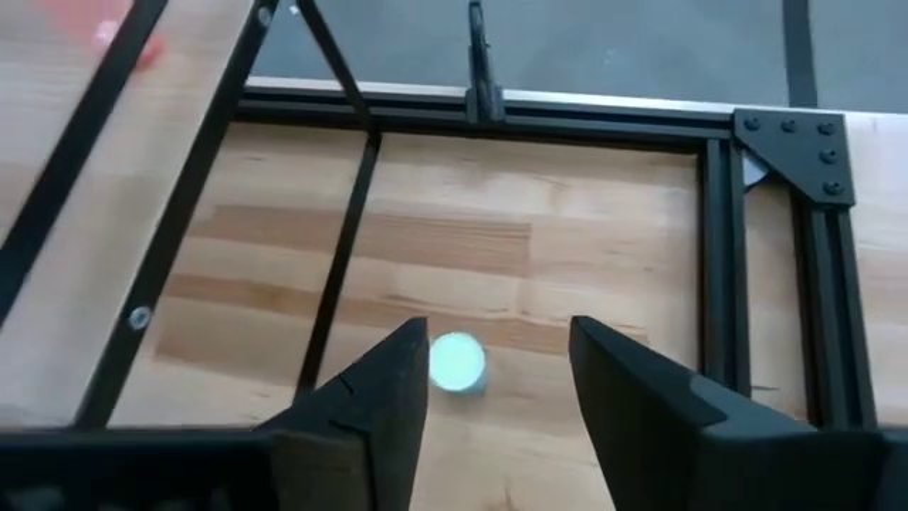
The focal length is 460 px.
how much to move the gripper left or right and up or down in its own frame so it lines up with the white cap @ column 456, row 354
Left: 1.4cm, down: 6.2cm
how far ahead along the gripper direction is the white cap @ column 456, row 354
8.8cm
